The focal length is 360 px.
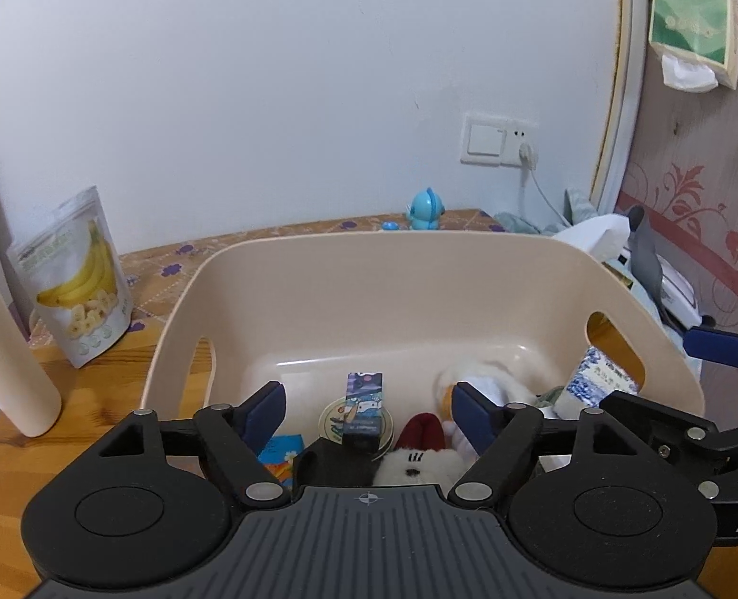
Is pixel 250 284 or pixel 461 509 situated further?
pixel 250 284

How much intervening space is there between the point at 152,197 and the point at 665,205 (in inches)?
37.19

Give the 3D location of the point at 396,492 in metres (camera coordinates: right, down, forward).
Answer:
(0.005, 0.037, 0.061)

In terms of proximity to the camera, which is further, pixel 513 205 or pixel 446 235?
pixel 513 205

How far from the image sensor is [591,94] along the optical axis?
1.786 feet

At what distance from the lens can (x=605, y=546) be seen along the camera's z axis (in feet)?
0.124

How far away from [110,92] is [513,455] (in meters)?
0.554

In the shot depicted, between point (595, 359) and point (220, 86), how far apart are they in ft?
1.655

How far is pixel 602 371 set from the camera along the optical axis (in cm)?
17.4

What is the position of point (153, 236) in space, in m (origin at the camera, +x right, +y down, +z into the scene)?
(-0.332, -0.098, 0.471)

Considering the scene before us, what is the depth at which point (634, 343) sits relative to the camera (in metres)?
0.201

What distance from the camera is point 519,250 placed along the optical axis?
272 mm

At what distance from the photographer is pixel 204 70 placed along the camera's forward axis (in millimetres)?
359

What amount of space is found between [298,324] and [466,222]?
1.283 ft

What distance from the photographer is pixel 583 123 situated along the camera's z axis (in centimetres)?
58.5

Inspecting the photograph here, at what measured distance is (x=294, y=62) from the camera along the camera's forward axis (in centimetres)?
39.4

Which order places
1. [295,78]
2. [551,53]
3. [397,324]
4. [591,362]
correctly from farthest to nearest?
1. [551,53]
2. [295,78]
3. [397,324]
4. [591,362]
